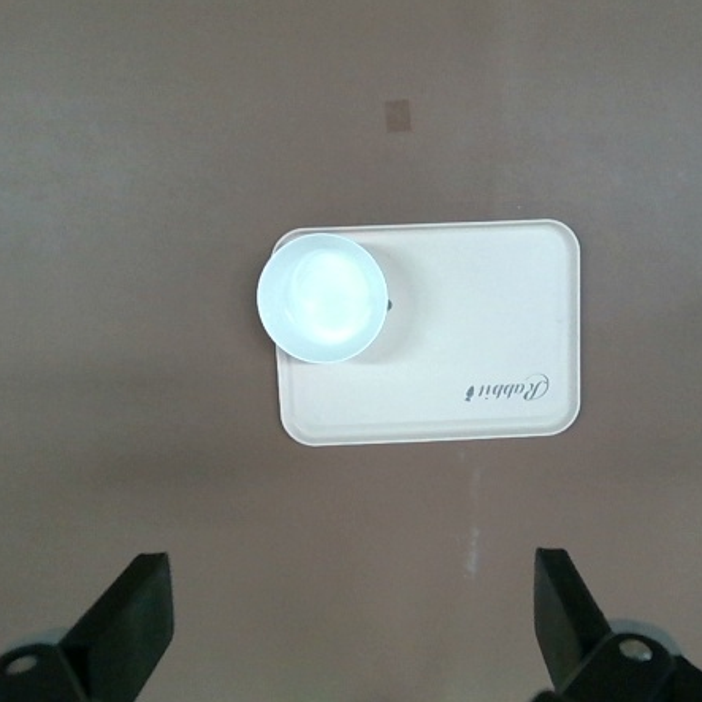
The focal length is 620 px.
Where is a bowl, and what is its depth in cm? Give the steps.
Pixel: (322, 297)
Endpoints: (314, 235), (330, 362)
Size in pixels = √((330 - 314)² + (362 - 235)²) = 128 px
Physical size ≈ 12.0 cm
Distance = focal length × physical size / size in pixels = 620 × 12.0 / 128 = 58.1 cm
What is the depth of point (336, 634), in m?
0.658
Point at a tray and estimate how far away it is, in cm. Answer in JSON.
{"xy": [501, 341], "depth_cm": 62.3}
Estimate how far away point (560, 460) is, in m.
0.641
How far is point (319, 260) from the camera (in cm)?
58.9
